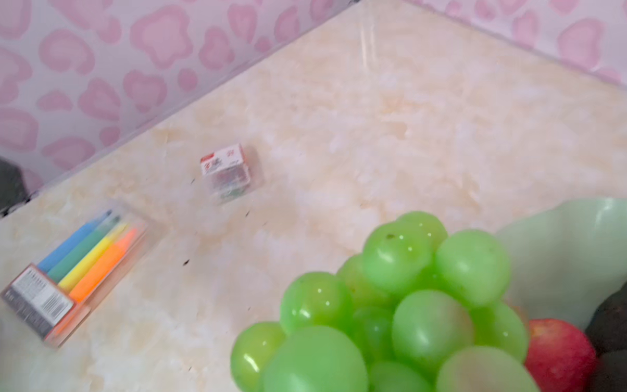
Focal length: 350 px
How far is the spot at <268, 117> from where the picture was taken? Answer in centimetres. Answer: 49.1 cm.
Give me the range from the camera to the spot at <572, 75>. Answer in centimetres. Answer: 42.3 cm.
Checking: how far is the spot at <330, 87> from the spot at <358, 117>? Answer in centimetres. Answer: 7.6 cm.
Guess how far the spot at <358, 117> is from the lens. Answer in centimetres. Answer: 45.5 cm.
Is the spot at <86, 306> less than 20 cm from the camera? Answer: No.
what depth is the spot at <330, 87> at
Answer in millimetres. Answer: 503 mm.
